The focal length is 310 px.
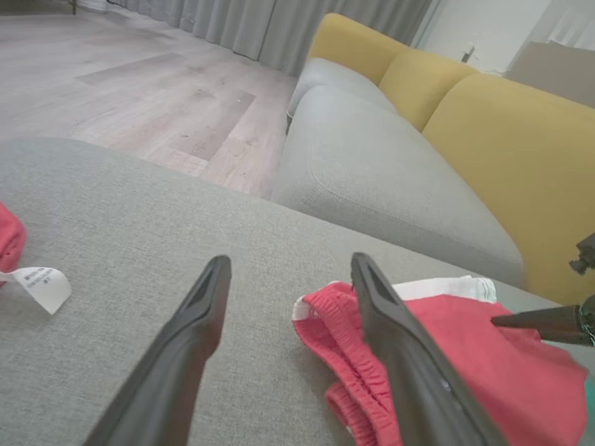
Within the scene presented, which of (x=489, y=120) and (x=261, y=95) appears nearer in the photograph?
(x=489, y=120)

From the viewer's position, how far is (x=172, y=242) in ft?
0.905

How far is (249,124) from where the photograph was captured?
1733mm

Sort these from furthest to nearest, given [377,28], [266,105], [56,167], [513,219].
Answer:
[377,28] > [266,105] > [513,219] > [56,167]

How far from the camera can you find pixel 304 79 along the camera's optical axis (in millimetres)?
1774

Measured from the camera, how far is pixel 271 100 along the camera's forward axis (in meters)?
2.316

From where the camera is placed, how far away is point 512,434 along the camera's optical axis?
0.208 meters

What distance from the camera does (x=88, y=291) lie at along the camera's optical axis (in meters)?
0.207

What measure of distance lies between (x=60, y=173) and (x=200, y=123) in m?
1.281

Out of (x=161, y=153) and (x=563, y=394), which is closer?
(x=563, y=394)

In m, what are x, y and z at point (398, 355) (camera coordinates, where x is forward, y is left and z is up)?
(0.070, -0.023, -0.030)

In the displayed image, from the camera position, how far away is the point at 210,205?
35.5 centimetres

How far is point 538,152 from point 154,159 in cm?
118.4

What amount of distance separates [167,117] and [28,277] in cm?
140.7

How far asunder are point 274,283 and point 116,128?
1.180m

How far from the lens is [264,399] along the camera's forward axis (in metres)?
0.191

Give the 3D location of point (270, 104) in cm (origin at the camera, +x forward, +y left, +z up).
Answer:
(221.7, 19.0, 83.3)

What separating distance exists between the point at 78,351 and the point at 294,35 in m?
3.757

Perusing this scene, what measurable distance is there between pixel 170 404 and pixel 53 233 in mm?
251

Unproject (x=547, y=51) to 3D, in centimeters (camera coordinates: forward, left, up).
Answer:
(140.8, -112.7, 77.7)

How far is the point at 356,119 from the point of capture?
1.037 m

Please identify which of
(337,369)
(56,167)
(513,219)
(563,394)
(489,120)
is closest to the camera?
(337,369)

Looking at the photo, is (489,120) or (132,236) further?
(489,120)
